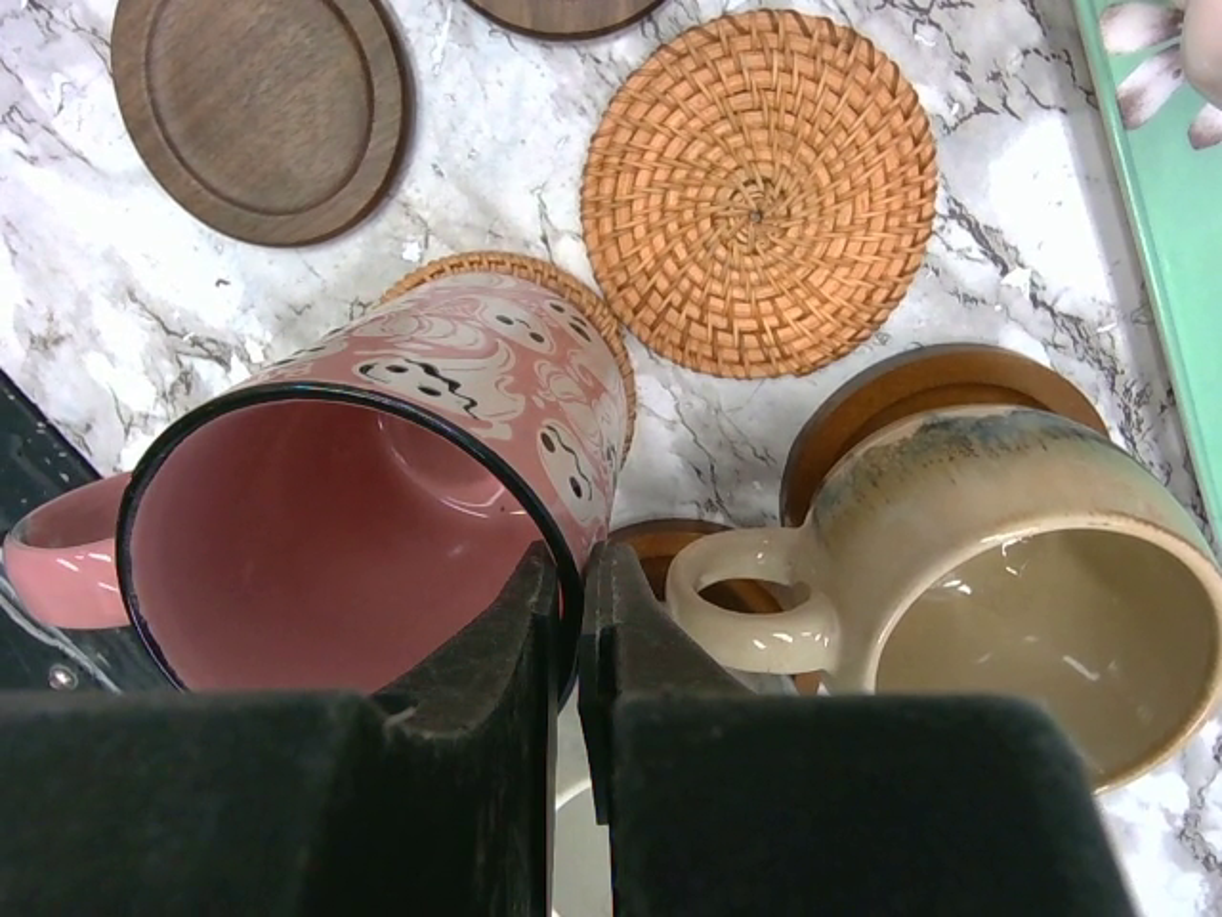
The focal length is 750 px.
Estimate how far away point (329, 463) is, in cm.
19.1
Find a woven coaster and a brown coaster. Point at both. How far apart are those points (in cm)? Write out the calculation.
Woven coaster: at (760, 182), depth ≈ 22.5 cm
Brown coaster: at (264, 109), depth ≈ 22.5 cm
Difference in the image plane ≈ 15.1 cm
Depth difference = 22.5 - 22.5 = 0.0 cm
Distance = √(difference in the image plane² + depth difference²) = √(15.1² + 0.0²) = 15.1 cm
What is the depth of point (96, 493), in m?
0.16
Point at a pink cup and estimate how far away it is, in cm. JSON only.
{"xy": [333, 514], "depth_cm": 19.0}
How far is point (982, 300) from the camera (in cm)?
24.0
